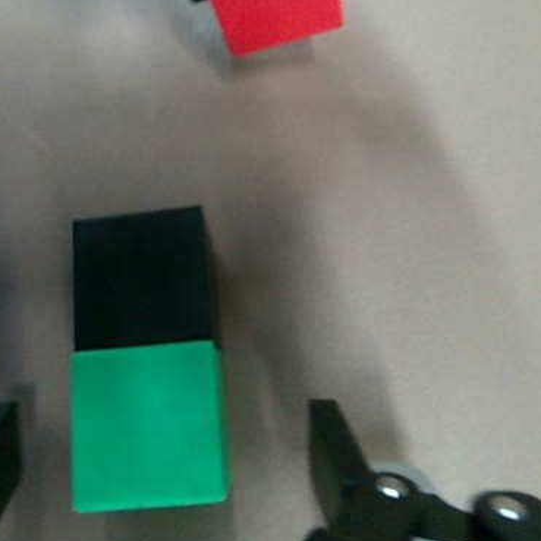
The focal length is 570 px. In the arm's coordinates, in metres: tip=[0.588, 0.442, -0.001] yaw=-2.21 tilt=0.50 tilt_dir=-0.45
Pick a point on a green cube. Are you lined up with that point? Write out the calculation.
Green cube: at (147, 405)
Going straight down, the gripper lands at: (164, 417)
Gap right in the picture ≈ 0.002 m
Gap up in the picture ≈ 0.002 m
Picture right, in the arm's axes = (cos(yaw), sin(yaw)) = (cos(-2.21), sin(-2.21)) = (-0.597, -0.803)
Picture up, in the arm's axes = (-sin(yaw), cos(yaw)) = (0.803, -0.597)
Move = gap right * picture right + gap up * picture up = 0.002 * (-0.597, -0.803) + 0.002 * (0.803, -0.597) = (0.000, -0.003) m
Target = tip + move = (0.588, 0.442) + (0.000, -0.003) = (0.588, 0.439) m
Length of the move = sqrt(0.000^2 + (-0.003)^2) = 0.003 m
Lined up (within 0.02 m)? 0.003 < 0.02, so yes
